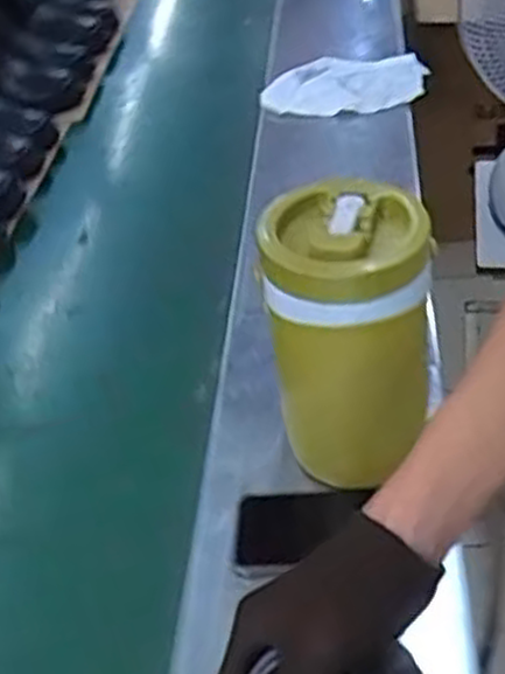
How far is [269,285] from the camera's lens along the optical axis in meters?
0.661

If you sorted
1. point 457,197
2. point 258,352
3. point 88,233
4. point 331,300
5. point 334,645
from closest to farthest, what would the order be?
point 334,645 → point 331,300 → point 258,352 → point 88,233 → point 457,197

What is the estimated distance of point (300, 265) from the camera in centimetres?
63.4

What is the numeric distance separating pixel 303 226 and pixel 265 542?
274mm

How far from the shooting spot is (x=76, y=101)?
1451mm

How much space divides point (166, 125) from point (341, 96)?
0.307 m

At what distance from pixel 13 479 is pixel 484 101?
1424mm

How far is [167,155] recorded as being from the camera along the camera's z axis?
1.445m

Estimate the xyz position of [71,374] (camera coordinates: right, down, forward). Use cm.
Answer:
(-20.0, 4.1, 100.1)

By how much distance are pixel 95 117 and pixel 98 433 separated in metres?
0.691

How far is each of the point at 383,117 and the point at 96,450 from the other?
668 millimetres

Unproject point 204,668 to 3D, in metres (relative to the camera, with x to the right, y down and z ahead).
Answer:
(-0.035, 0.254, 0.676)

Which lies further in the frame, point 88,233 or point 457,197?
point 457,197

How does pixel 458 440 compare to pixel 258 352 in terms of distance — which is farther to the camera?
pixel 258 352

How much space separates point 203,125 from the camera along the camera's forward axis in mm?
1473

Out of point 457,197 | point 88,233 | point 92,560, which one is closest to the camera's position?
point 92,560

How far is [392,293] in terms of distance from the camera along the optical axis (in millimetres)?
637

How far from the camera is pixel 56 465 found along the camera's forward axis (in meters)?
0.916

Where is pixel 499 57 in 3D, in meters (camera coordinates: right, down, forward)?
(0.313, -0.354, 1.060)

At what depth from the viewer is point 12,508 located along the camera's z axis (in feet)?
2.900

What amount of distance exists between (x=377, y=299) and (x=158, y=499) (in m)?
0.360

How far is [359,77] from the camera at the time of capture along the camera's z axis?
133.9 cm

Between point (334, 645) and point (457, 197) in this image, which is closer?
point (334, 645)
